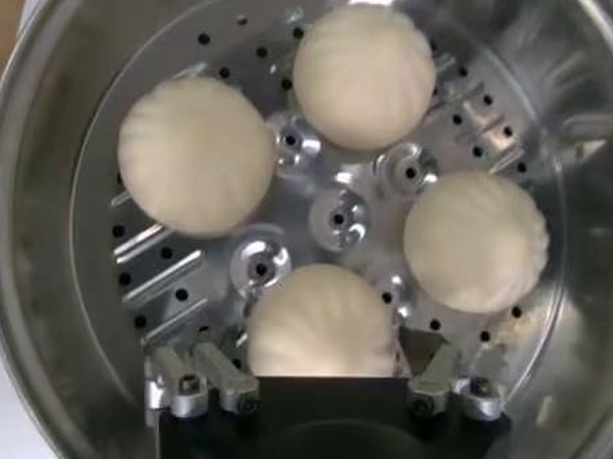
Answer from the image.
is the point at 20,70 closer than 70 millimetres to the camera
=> Nope
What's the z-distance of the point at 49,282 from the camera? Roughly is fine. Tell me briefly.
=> 186 millimetres.
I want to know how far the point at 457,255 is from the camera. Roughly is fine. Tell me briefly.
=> The camera is 216 millimetres from the point at 457,255.
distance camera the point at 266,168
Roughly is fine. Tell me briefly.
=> That's 216 millimetres.
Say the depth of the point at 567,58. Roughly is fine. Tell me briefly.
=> 217 millimetres, roughly.
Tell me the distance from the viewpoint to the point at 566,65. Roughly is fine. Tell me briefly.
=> 219 millimetres from the camera.
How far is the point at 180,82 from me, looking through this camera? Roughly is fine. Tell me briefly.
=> 205 millimetres or so.
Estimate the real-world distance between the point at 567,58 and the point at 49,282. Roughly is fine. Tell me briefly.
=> Estimated: 263 millimetres.
